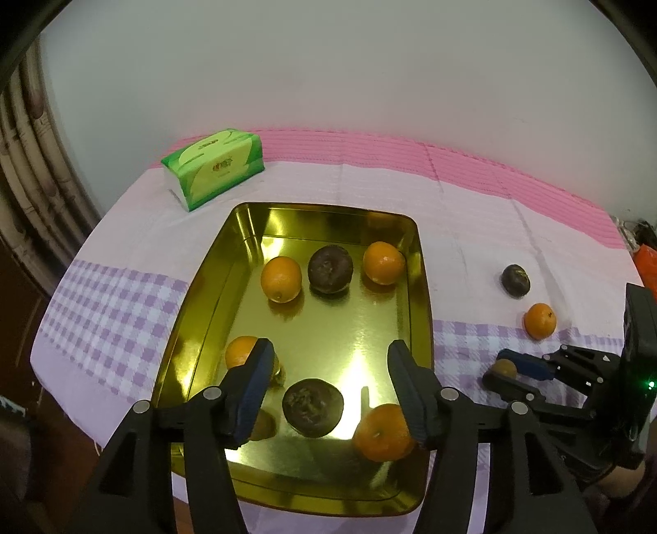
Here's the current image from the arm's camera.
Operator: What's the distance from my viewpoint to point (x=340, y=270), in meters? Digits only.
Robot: 0.209
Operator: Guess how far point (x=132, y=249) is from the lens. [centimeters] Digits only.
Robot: 25.8
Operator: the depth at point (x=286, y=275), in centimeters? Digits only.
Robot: 20.2
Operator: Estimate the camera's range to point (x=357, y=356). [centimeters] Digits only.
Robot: 19.3
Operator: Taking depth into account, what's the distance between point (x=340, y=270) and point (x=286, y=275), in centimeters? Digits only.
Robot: 4.5
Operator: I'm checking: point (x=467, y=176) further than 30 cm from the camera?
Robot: yes
